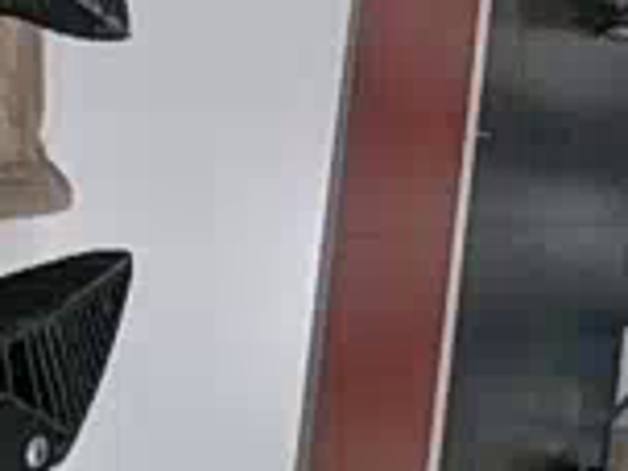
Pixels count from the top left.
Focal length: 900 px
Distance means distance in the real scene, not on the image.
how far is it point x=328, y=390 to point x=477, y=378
around 1.23 m
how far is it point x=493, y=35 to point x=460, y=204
around 0.63 m
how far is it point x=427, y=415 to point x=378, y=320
around 0.63 m
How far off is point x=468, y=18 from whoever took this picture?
around 2.92 m
